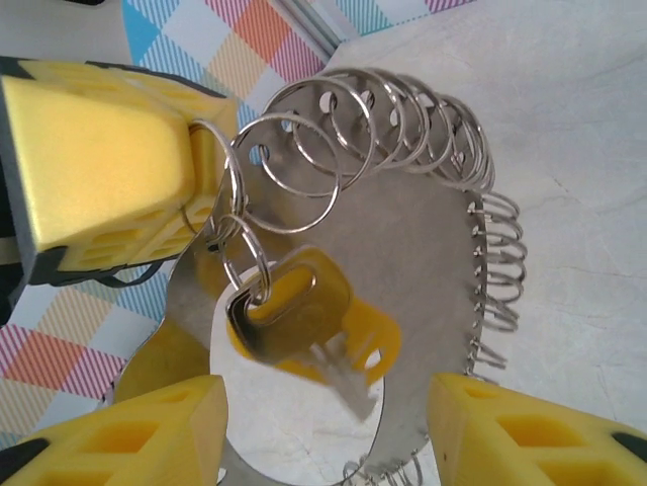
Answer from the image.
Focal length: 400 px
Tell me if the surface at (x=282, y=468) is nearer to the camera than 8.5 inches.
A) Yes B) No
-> B) No
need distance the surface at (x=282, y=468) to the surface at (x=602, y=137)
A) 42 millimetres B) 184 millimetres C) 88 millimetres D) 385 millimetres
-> D) 385 millimetres
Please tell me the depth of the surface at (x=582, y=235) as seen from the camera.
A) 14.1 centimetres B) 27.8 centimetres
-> B) 27.8 centimetres
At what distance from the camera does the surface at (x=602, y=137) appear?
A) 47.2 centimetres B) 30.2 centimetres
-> B) 30.2 centimetres
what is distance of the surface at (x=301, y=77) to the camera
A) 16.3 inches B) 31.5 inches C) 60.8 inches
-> B) 31.5 inches
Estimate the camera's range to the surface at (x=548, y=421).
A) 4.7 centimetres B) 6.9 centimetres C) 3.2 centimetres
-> B) 6.9 centimetres
